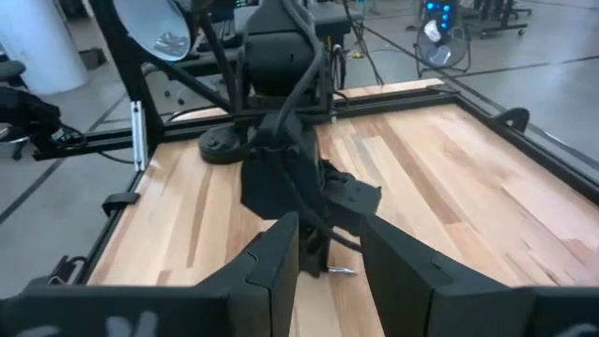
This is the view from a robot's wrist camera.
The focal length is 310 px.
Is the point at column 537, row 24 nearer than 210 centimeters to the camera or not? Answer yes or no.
no
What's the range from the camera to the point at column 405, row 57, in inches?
142.4 inches
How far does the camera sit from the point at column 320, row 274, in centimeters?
37.7 centimeters
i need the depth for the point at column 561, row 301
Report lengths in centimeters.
3.5 centimeters
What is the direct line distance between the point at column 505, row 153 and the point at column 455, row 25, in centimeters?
334.6 centimeters
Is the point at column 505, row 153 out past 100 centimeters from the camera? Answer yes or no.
no
